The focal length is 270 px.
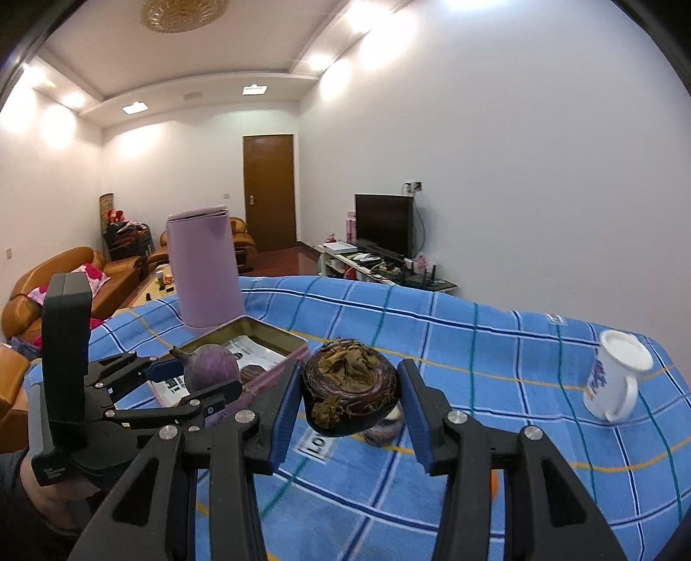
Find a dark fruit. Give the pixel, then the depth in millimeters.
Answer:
(350, 388), 101 millimeters

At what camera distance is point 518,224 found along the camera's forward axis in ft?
3.75

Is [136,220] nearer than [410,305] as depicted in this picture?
No

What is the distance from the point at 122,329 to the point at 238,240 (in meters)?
3.14

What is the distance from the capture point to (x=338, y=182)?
2.89m

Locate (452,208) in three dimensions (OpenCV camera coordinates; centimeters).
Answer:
(65.8, -56.7, 153.5)

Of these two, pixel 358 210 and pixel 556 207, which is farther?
pixel 358 210

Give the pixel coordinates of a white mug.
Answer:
(617, 375)

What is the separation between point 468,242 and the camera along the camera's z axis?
1.48 meters

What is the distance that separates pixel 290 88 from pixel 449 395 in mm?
4550

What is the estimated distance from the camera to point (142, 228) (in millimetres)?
3010

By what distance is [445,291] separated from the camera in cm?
168.5

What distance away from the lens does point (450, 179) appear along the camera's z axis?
1.49 meters

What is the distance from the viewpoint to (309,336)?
0.44 m

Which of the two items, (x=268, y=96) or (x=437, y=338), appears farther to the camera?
(x=268, y=96)

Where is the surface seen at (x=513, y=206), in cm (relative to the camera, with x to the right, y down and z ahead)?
(86.1, -47.9, 114.1)

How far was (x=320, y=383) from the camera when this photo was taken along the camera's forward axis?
0.338 ft

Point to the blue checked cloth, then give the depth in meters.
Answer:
[475,353], 0.366 meters

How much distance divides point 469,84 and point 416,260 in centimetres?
127.2

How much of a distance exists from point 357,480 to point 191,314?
408 millimetres
